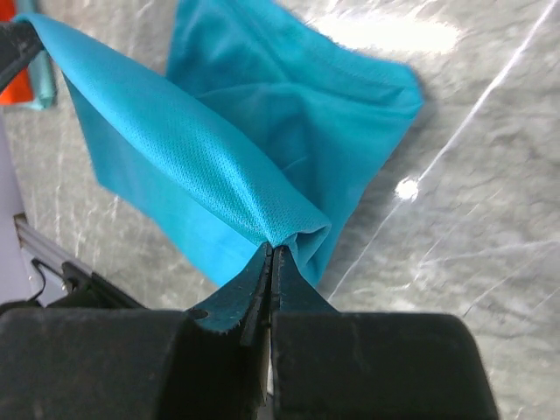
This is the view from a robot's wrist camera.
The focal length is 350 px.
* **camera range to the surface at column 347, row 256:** 26.1 cm
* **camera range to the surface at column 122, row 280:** 48.9 cm
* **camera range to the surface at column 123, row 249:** 45.9 cm
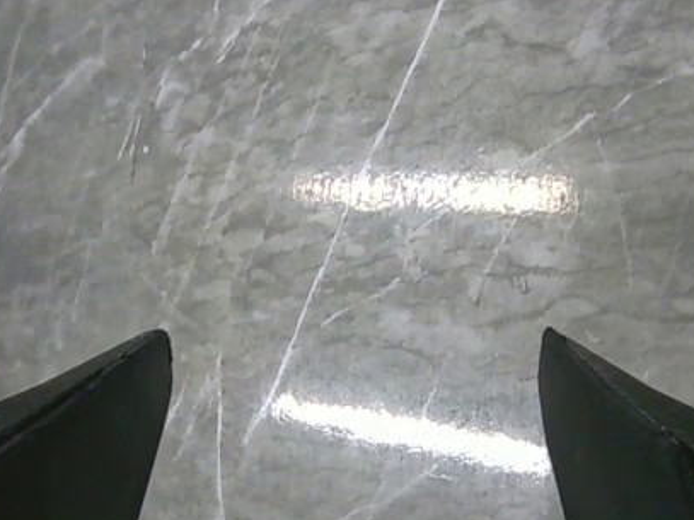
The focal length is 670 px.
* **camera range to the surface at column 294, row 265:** 32.9 cm
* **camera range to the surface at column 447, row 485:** 28.2 cm
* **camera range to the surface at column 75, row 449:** 10.4 cm
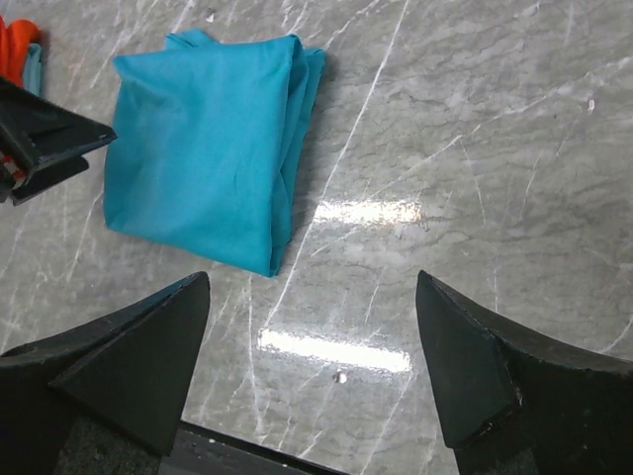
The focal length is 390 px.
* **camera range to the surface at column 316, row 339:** 32.3 cm
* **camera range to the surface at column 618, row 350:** 23.6 cm
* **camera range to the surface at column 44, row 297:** 49.1 cm
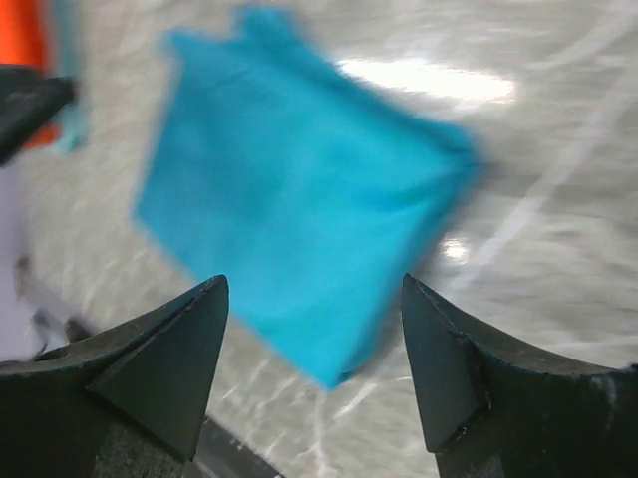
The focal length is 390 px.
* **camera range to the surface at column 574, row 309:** 20.6 cm
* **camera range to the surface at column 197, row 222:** 31.1 cm
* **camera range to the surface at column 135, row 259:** 45.0 cm
